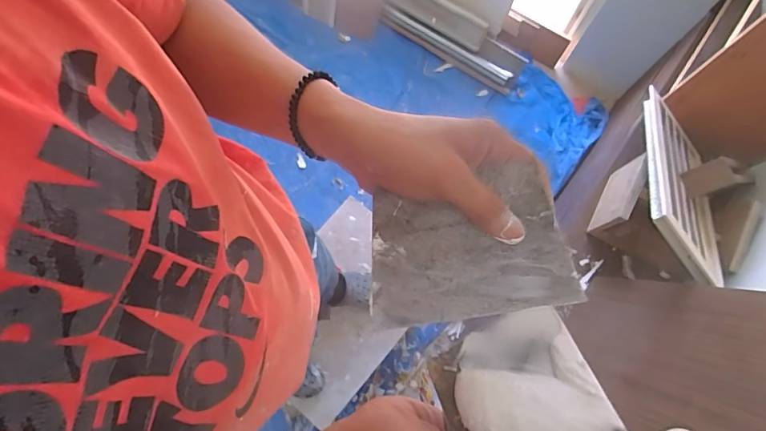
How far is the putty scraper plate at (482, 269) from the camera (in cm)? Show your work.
Edges: (371, 298), (587, 298)
Physical span ≈ 14.9 cm
Span in the image = 587 − 371 = 216 px
Focal length ≈ 460 px
Depth = focal length × physical span ÷ span in the image = 460 × 14.9 ÷ 216 = 31.7 cm
